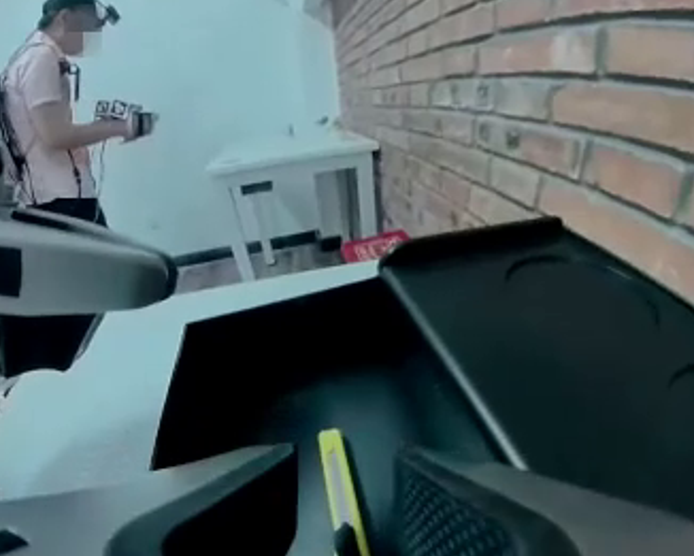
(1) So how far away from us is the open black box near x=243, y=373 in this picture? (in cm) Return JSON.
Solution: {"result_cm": 20}
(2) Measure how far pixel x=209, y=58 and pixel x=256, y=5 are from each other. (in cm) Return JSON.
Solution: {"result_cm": 39}
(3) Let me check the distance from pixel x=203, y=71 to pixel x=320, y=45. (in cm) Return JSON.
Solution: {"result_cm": 67}
